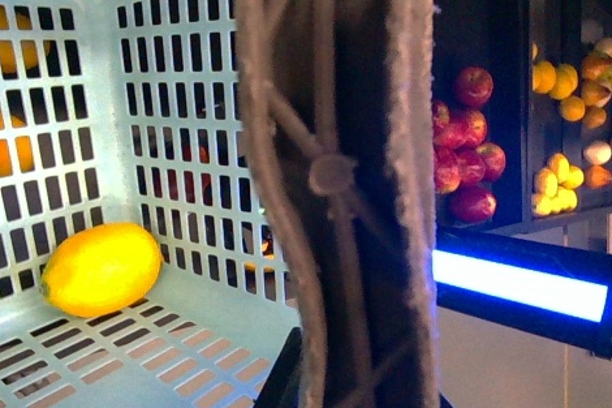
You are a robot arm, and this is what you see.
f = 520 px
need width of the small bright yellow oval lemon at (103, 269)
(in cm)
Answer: 7.6 centimeters.
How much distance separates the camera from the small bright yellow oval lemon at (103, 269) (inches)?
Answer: 12.8 inches.
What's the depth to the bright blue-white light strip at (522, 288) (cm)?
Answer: 28.9 centimeters.
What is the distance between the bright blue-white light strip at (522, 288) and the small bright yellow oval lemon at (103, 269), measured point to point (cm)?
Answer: 25.0 centimeters.
